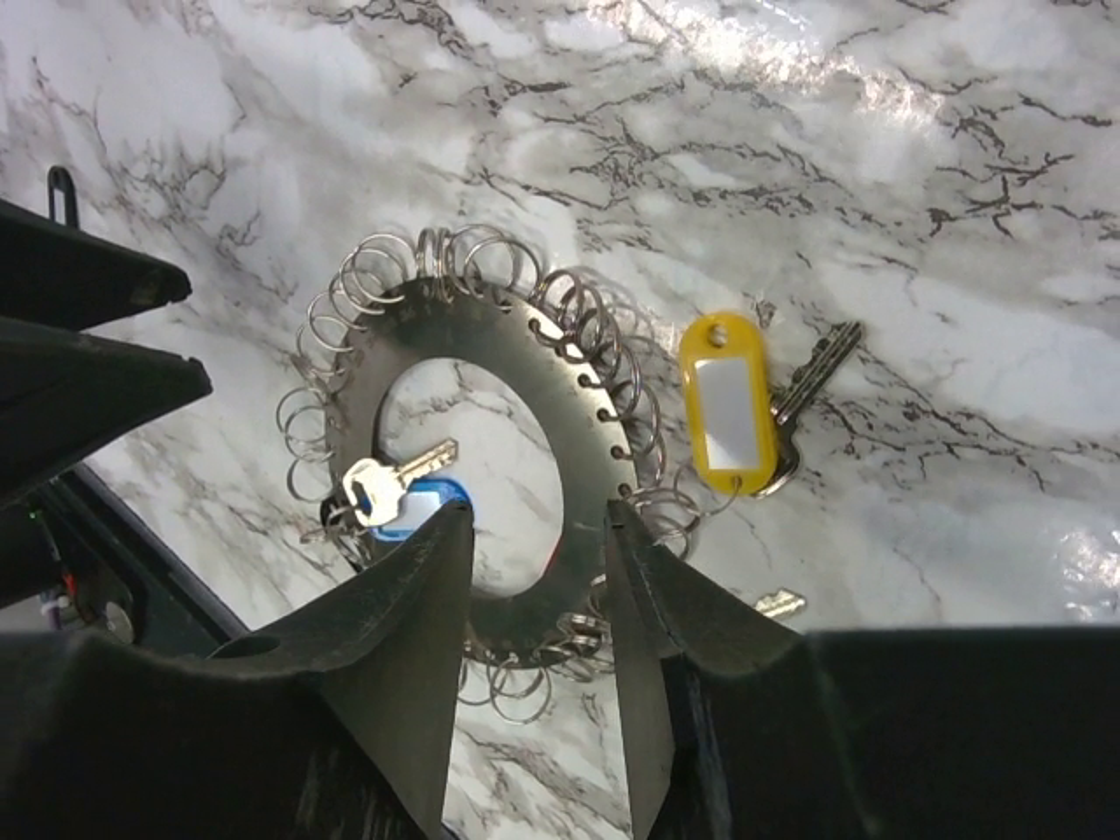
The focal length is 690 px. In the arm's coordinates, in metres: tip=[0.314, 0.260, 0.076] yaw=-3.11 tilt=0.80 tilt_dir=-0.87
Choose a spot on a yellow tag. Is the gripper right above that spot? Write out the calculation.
Yellow tag: pixel (732, 433)
Spot straight below the gripper: (649, 447)
Error right in the picture ≈ 0.023 m
Error up in the picture ≈ 0.007 m
Picture right, in the arm's axes = (cos(yaw), sin(yaw)) = (cos(-3.11), sin(-3.11)) = (-1.000, -0.032)
Picture up, in the arm's axes = (-sin(yaw), cos(yaw)) = (0.032, -1.000)
Move = error right * picture right + error up * picture up = 0.023 * (-1.000, -0.032) + 0.007 * (0.032, -1.000) = (-0.023, -0.008) m
Goal = tip + move = (0.314, 0.260) + (-0.023, -0.008) = (0.291, 0.252) m
Distance to move = sqrt((-0.023)^2 + (-0.008)^2) = 0.024 m
Lined up (within 0.02 m)? 0.024 >= 0.02, so no
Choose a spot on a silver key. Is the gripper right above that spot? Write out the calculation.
Silver key: pixel (375, 485)
Spot straight below the gripper: (649, 447)
Error right in the picture ≈ -0.111 m
Error up in the picture ≈ -0.032 m
Picture right, in the arm's axes = (cos(yaw), sin(yaw)) = (cos(-3.11), sin(-3.11)) = (-1.000, -0.032)
Picture up, in the arm's axes = (-sin(yaw), cos(yaw)) = (0.032, -1.000)
Move = error right * picture right + error up * picture up = -0.111 * (-1.000, -0.032) + (-0.032) * (0.032, -1.000) = (0.110, 0.036) m
Goal = tip + move = (0.314, 0.260) + (0.110, 0.036) = (0.424, 0.296) m
Distance to move = sqrt(0.110^2 + 0.036^2) = 0.116 m
Lined up (within 0.02 m)? 0.116 >= 0.02, so no
